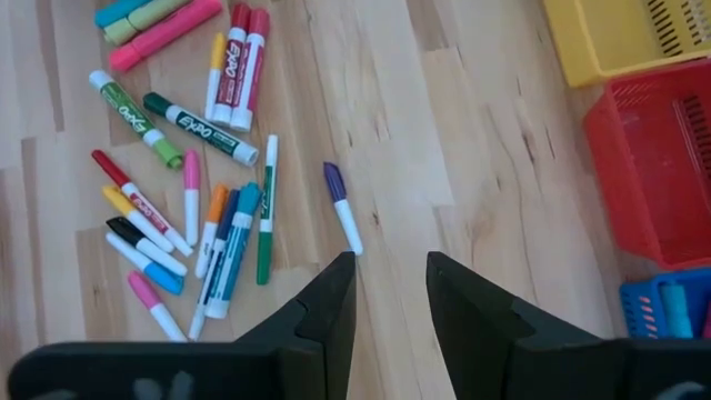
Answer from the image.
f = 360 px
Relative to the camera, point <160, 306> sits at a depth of 318 millimetres.
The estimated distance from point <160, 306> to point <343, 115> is 240 millimetres.
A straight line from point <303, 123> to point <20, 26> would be 309 millimetres long.
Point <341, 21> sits 356 millimetres from the camera.
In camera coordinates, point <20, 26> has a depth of 364 millimetres.
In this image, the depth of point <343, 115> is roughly 344 millimetres.
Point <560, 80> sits 343 millimetres from the camera.
